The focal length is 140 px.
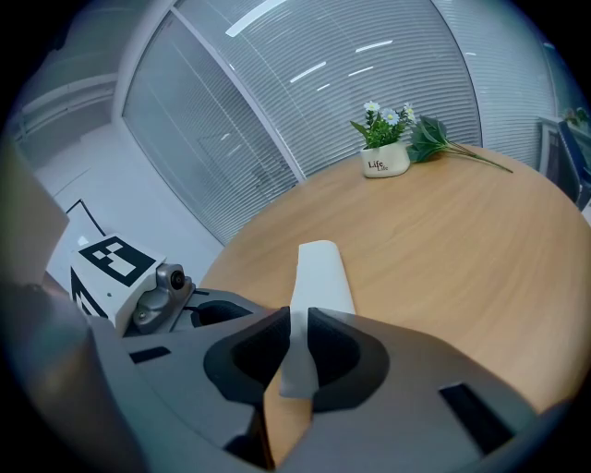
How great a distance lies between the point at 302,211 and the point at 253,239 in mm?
192

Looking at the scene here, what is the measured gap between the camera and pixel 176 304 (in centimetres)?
10.3

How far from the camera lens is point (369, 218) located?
0.24 metres

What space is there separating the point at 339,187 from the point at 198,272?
1.39 m

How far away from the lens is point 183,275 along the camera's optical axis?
0.12 metres

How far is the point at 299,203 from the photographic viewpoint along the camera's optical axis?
489mm

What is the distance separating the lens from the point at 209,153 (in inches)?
31.95

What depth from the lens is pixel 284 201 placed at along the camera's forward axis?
0.61 metres

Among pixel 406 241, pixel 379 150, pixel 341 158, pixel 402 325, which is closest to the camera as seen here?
pixel 402 325

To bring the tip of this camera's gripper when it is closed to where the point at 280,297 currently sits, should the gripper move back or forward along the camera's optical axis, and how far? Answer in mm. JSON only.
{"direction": "forward", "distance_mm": 104}

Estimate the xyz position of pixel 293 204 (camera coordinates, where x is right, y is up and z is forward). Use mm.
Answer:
(-16, 123, 522)

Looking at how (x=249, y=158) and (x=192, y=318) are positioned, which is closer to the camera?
(x=192, y=318)

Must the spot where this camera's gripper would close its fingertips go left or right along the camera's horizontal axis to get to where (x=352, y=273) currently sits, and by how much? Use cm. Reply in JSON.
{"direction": "right", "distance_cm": 8.0}

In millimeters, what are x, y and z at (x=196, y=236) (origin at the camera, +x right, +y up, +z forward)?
(-994, 0, 1199)

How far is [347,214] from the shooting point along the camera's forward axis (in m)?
0.28

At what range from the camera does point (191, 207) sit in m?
1.16

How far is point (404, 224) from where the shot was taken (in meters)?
0.18

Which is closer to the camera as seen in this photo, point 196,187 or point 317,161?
point 317,161

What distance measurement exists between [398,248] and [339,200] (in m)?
0.22

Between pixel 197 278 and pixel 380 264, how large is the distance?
1.47m

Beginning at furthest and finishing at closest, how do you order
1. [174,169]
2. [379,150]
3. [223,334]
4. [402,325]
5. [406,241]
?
[174,169] > [379,150] > [406,241] > [402,325] > [223,334]

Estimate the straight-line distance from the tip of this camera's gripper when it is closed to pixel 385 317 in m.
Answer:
0.10

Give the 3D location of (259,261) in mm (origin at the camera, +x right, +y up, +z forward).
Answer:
(-90, -60, 327)

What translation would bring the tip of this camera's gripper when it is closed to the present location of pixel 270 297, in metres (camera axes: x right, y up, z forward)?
(-0.039, -0.049, 0.114)

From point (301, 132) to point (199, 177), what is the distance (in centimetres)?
87.9

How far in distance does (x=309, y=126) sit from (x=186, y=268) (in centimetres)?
147.8
